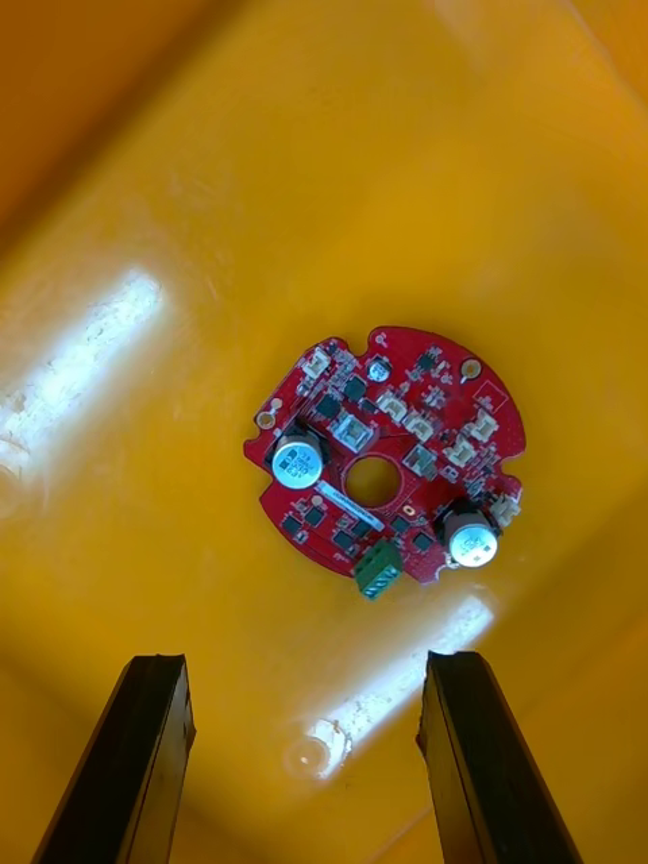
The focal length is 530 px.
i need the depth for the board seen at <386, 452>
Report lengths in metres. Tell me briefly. The range from the camera to the board seen at <386, 452> is 0.18 metres.
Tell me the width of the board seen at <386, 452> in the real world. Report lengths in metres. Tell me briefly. The estimated width of the board seen at <386, 452> is 0.09 metres.
